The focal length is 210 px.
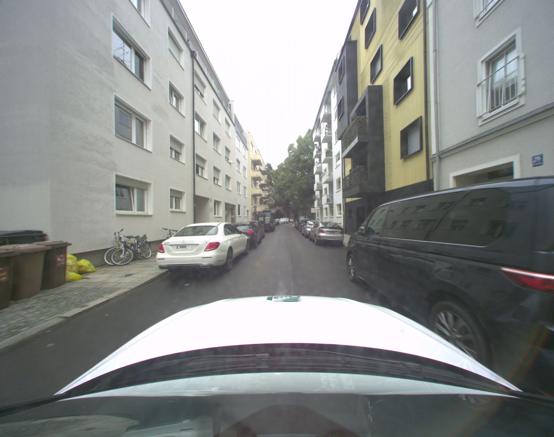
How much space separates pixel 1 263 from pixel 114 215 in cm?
390

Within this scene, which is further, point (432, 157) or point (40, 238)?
point (432, 157)

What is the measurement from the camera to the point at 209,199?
16134mm

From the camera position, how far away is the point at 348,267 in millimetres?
5320

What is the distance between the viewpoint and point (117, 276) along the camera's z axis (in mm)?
5681

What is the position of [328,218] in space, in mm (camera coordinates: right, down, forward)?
(6276, 212, 27546)

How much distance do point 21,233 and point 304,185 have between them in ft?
125

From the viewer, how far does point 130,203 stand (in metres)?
9.54

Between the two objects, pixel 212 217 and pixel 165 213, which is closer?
pixel 165 213

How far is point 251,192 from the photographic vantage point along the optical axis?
32466 millimetres

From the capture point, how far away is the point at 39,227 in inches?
214

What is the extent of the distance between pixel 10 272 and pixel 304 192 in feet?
140

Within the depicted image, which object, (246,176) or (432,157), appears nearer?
(432,157)

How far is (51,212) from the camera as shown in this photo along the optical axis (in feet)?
17.8

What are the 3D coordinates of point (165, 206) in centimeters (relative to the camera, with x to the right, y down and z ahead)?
(-577, -53, 1041)

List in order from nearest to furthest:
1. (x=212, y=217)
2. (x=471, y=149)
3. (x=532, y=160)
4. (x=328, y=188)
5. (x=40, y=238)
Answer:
(x=532, y=160), (x=40, y=238), (x=471, y=149), (x=212, y=217), (x=328, y=188)

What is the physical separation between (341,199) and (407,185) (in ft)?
36.6

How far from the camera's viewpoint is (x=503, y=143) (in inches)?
216

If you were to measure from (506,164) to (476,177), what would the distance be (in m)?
1.84

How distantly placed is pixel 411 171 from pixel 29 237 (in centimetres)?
1304

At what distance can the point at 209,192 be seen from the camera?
16054 millimetres

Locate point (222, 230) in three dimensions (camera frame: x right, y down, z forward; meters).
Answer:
(-1.77, 0.41, 6.32)

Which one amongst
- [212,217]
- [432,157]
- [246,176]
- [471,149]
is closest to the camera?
[471,149]
